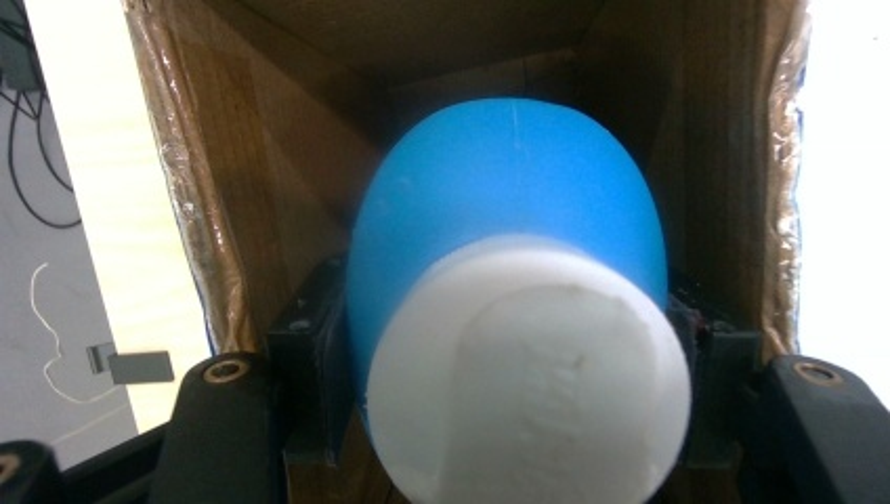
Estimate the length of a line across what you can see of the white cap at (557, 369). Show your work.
Physical span ≈ 4.1 cm
Endpoints: (372, 369), (685, 369)
Apparent span = 685 - 372 = 313 px
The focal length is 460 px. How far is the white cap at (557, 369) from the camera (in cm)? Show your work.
Depth = focal length · physical span / apparent span = 460 · 4.1 / 313 = 6.0 cm
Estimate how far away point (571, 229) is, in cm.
7.2
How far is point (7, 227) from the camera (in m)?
1.107
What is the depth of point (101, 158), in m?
0.276
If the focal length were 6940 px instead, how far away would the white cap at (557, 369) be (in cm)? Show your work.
Depth = focal length · physical span / apparent span = 6940 · 4.1 / 313 = 90.9 cm
